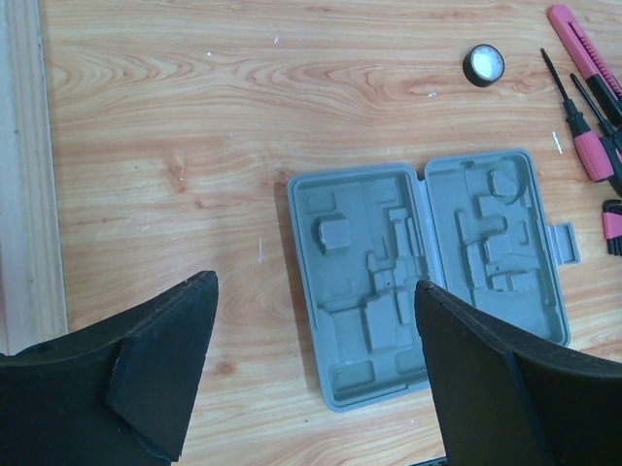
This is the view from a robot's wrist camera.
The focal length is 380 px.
Operator: Which one's further back, the point at (321,204) or the point at (433,70)?
Robot: the point at (433,70)
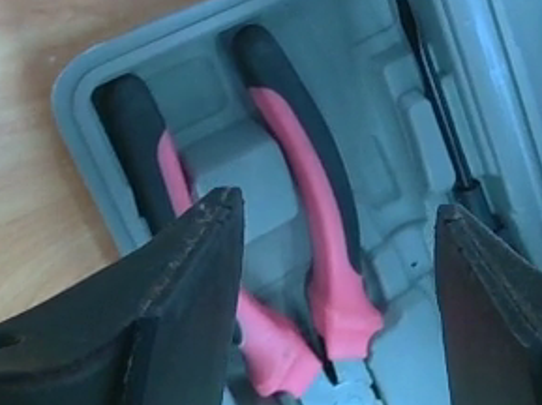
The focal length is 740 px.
Operator: Which one's further back, the point at (387,315) or the point at (182,338)?
Robot: the point at (387,315)
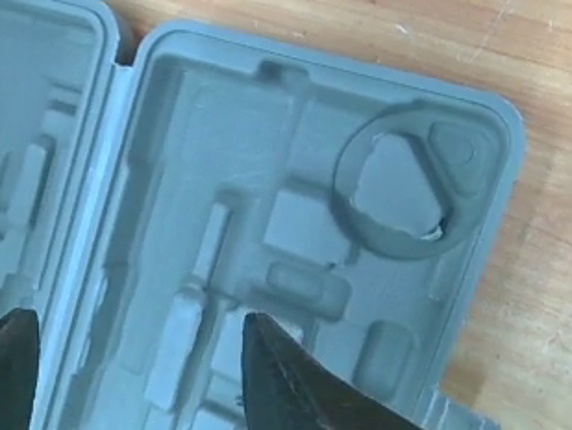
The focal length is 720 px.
Operator: Which one's further back, the point at (511,167) or the point at (211,112)?
Robot: the point at (211,112)
